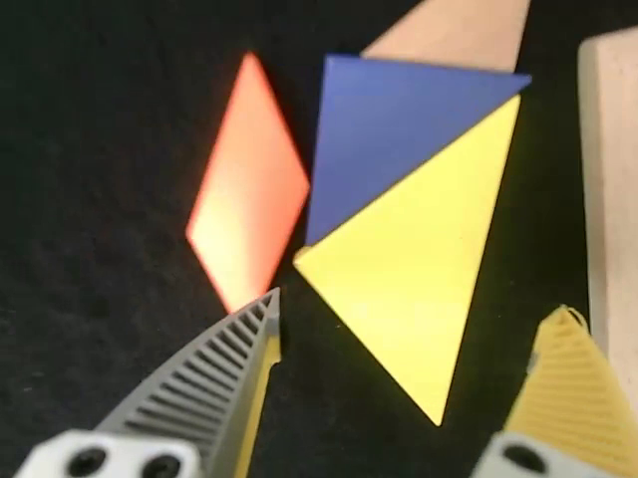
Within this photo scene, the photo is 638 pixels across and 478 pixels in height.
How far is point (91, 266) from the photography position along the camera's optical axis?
13.1cm

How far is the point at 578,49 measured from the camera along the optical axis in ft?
0.350

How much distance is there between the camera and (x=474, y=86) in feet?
0.342

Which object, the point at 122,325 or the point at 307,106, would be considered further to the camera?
the point at 122,325

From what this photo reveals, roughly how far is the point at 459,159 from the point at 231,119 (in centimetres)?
5.6

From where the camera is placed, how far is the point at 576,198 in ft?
0.387

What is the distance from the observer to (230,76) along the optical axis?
11.3 cm

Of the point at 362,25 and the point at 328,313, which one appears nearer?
the point at 362,25

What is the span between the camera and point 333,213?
0.117 m

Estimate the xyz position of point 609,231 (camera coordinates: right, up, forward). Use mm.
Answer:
(78, 1, 118)

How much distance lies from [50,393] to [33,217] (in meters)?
0.060

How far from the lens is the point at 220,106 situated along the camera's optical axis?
0.378 ft

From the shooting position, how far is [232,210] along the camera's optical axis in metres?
0.116

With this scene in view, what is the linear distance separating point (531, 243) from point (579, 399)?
1.77 inches

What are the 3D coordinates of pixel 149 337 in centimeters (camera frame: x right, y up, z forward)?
(-4.8, -3.1, 13.8)

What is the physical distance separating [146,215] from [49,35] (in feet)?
0.164
